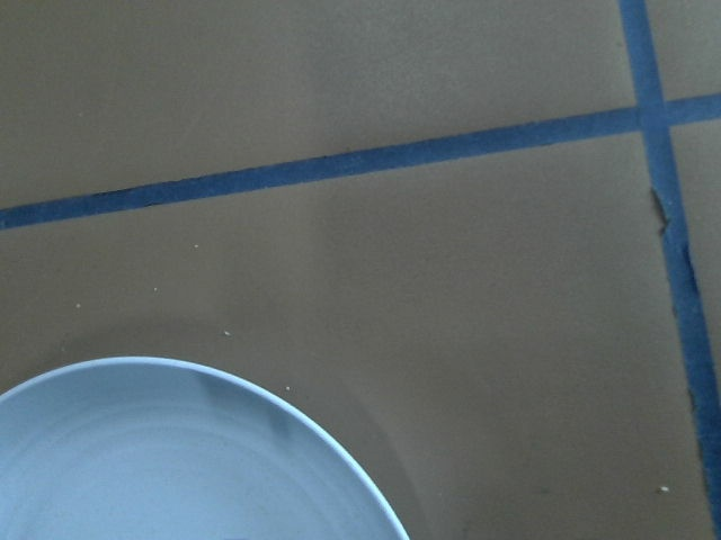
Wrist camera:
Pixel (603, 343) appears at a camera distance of 20 cm.
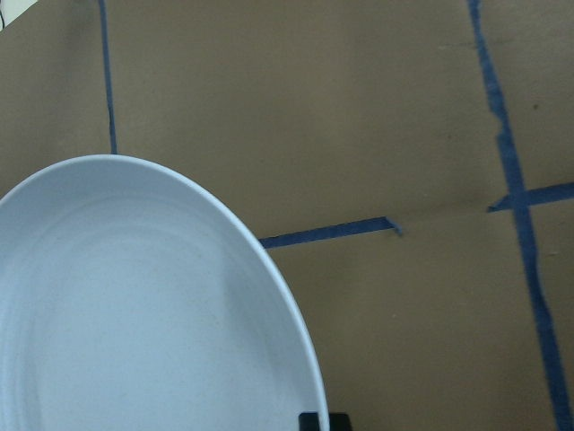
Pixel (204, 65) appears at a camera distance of 42 cm.
